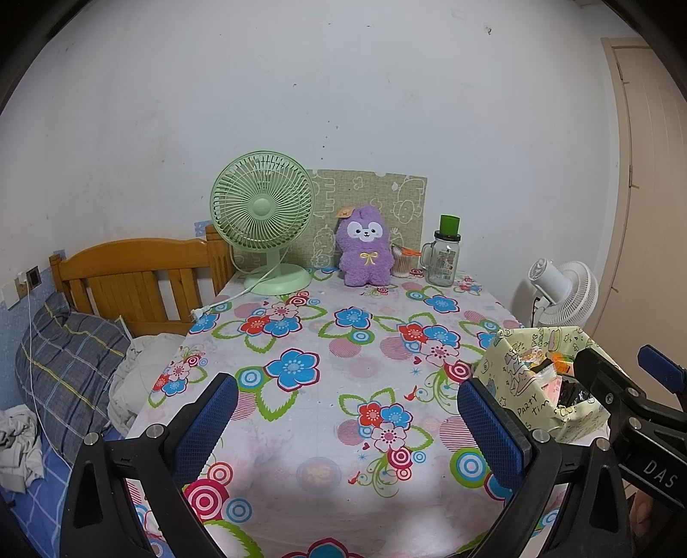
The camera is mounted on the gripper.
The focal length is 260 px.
1. Determine the distance from pixel <284, 238> to pixel <222, 360>. Measure in cm. Format: JSON
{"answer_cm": 28.6}
2. Please verify whether the lens is less than 59 cm from pixel <218, 359>. Format: JSON
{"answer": true}
3. Which is the more faraway one, pixel <207, 266> or pixel <284, 238>? Format: JSON
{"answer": "pixel <207, 266>"}
